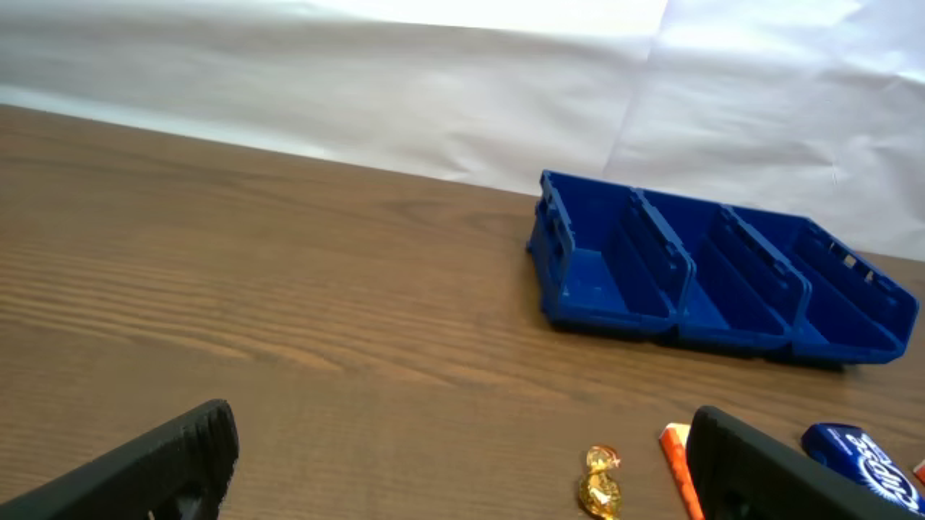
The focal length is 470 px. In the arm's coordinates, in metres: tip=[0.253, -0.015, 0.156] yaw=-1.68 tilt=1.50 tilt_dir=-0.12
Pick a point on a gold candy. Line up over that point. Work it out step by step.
Gold candy: pixel (600, 481)
Going straight down, the gripper lands: below the picture
Gap right in the picture ≈ 0.107 m
Gap up in the picture ≈ 0.104 m
Picture right, in the arm's axes = (cos(yaw), sin(yaw)) = (cos(-1.68), sin(-1.68)) = (-0.109, -0.994)
Picture up, in the arm's axes = (-sin(yaw), cos(yaw)) = (0.994, -0.109)
Move = gap right × picture right + gap up × picture up = 0.107 × (-0.109, -0.994) + 0.104 × (0.994, -0.109) = (0.092, -0.118) m
New position = tip + move = (0.253, -0.015) + (0.092, -0.118) = (0.345, -0.133) m
Length of the move = √(0.092² + (-0.118)²) = 0.150 m
Lined up already (within 0.02 m)? 0.150 ≥ 0.02, so no
